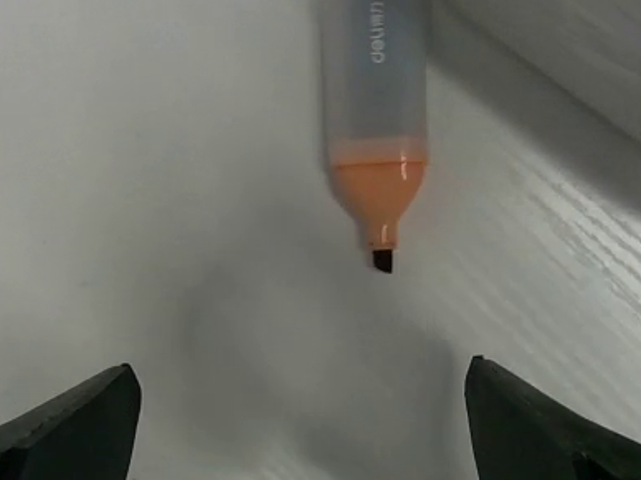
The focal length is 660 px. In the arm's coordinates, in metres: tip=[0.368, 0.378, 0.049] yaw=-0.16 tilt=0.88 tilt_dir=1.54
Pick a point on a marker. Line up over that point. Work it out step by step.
Marker: at (374, 27)
Going straight down, the gripper lands at: (314, 367)
Error right in the picture ~ 0.017 m
Error up in the picture ~ 0.082 m
Picture right, in the arm's axes = (cos(yaw), sin(yaw)) = (cos(-0.16), sin(-0.16)) = (0.987, -0.159)
Picture up, in the arm's axes = (-sin(yaw), cos(yaw)) = (0.159, 0.987)
Move = error right * picture right + error up * picture up = 0.017 * (0.987, -0.159) + 0.082 * (0.159, 0.987) = (0.030, 0.078) m
New position = tip + move = (0.368, 0.378) + (0.030, 0.078) = (0.398, 0.456) m
Length of the move = sqrt(0.030**2 + 0.078**2) = 0.084 m
Lined up to begin with (within 0.02 m)? 0.084 >= 0.02, so no
